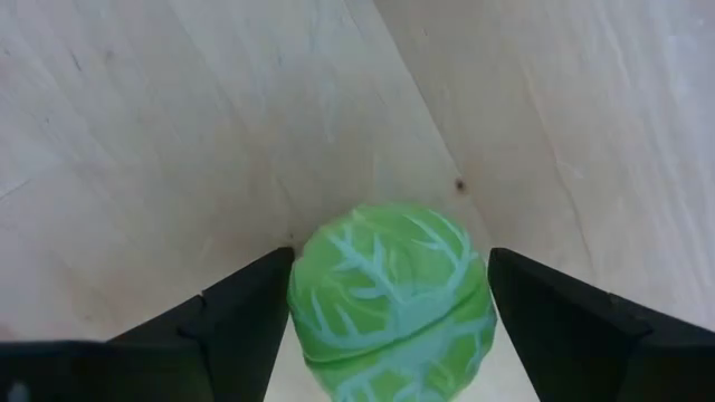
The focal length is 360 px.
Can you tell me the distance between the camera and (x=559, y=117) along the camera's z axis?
0.105 m

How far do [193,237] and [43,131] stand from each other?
0.048 meters

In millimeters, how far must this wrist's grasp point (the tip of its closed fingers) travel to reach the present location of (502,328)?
44

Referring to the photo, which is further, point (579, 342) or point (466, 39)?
point (466, 39)

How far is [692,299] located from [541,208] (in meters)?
0.065

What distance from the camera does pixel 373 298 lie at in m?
0.083

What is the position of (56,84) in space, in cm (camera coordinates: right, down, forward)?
(-8.0, -3.2, 9.4)

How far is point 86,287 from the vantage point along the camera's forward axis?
0.106 meters

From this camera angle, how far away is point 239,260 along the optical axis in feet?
0.354

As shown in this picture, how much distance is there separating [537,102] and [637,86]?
30 millimetres

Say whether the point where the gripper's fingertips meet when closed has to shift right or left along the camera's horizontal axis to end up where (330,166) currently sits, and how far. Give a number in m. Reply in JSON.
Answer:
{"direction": "left", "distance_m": 0.019}

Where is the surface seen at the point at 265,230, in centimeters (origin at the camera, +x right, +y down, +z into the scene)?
(-2.8, 0.8, 10.6)

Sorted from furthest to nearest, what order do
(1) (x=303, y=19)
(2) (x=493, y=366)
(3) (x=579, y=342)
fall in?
(2) (x=493, y=366)
(1) (x=303, y=19)
(3) (x=579, y=342)

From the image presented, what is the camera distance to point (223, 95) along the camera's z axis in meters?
0.098

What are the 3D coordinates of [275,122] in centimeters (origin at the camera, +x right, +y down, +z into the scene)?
(-2.4, -2.3, 10.0)

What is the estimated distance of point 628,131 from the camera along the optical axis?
4.20 inches

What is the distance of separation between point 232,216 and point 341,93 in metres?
0.047

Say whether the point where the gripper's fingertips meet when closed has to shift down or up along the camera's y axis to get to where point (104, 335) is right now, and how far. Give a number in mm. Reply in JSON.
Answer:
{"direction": "down", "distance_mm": 21}

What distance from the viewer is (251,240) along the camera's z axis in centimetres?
10.7

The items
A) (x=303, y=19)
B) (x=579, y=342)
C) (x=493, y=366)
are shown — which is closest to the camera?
(x=579, y=342)

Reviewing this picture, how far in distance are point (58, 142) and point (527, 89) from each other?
131 millimetres

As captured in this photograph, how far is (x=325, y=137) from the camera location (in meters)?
0.102

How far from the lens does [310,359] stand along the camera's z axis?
85 mm

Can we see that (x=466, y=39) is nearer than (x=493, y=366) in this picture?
Yes

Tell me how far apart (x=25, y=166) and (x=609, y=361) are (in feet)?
0.477

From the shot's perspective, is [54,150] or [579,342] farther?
[54,150]

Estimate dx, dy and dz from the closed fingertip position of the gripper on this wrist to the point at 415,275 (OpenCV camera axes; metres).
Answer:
(0.003, -0.002, -0.024)
